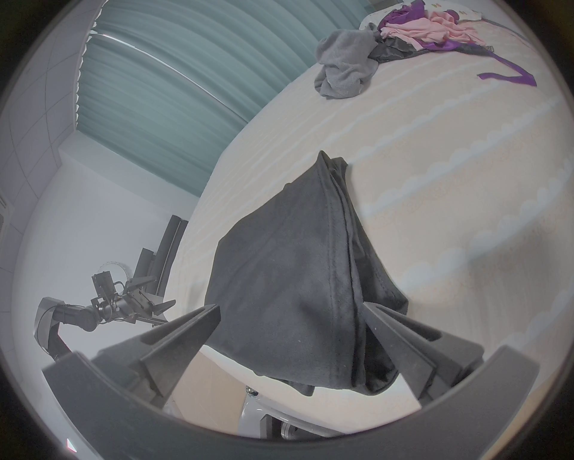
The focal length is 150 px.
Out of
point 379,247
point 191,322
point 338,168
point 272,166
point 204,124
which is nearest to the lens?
point 191,322

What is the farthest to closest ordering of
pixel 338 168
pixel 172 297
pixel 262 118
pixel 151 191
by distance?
pixel 151 191
pixel 262 118
pixel 172 297
pixel 338 168

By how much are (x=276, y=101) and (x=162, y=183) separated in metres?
2.234

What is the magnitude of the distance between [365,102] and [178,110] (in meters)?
1.935

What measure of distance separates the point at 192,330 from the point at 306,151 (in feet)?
0.962

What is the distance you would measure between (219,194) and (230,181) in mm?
78

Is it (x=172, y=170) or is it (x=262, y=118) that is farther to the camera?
(x=172, y=170)

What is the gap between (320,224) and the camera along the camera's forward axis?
147 mm

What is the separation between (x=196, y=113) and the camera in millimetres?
1250

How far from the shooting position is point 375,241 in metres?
0.126

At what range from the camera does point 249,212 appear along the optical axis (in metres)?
0.321

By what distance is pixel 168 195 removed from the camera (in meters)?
2.022

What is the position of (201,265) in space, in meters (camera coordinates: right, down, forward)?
(-0.256, 0.104, 0.424)

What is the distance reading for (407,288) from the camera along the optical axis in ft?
0.305

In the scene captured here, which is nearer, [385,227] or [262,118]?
[385,227]

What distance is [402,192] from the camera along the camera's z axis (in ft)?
0.401

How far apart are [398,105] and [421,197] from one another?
0.539 feet

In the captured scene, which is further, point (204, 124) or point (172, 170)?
point (172, 170)

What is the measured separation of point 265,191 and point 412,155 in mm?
256

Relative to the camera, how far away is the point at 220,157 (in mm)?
1330

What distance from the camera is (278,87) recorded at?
109.2 centimetres

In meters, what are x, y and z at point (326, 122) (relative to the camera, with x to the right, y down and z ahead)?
(0.078, -0.210, 0.262)

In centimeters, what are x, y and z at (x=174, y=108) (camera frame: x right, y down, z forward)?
(-120.1, -130.2, 115.0)
